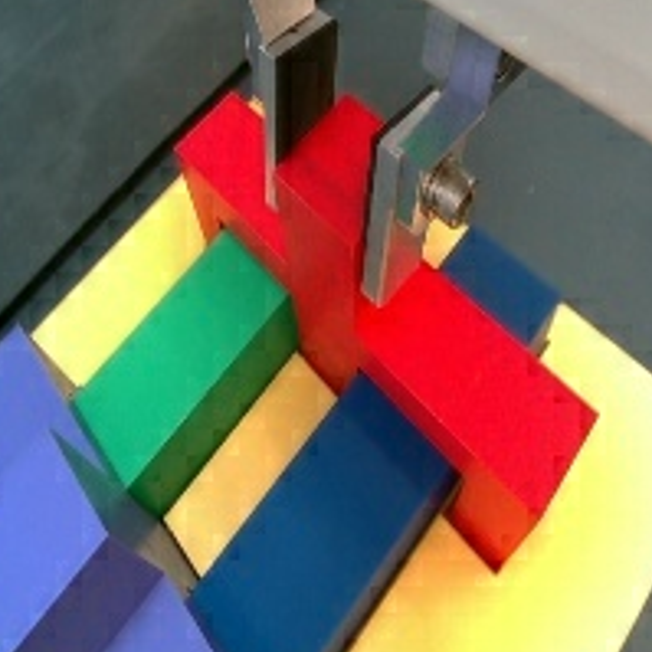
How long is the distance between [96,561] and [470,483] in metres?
0.105

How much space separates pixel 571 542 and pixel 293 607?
0.304ft

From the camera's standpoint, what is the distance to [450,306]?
0.164 m

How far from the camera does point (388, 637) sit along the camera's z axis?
16.5cm

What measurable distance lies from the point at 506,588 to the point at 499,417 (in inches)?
1.85

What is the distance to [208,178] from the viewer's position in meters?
0.191

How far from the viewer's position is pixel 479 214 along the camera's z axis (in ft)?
0.947

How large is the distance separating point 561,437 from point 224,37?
294 mm

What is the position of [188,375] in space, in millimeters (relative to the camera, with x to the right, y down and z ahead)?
(-49, 13, 180)

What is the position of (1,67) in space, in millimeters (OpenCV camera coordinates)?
(-188, -113, 288)

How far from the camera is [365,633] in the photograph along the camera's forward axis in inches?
6.52

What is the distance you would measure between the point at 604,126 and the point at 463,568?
22.9cm

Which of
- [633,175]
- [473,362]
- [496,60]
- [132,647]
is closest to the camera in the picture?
[496,60]

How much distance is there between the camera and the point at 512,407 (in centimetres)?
15.0

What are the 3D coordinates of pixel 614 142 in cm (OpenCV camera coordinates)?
(16.4, -7.8, 29.6)

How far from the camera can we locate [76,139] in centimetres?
30.9

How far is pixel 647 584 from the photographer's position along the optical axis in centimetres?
16.1

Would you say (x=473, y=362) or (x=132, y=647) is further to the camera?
(x=473, y=362)

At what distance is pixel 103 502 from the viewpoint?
0.418ft

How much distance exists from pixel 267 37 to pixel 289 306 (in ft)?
0.262

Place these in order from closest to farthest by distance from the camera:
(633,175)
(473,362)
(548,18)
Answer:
1. (548,18)
2. (473,362)
3. (633,175)

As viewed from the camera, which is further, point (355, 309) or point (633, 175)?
point (633, 175)
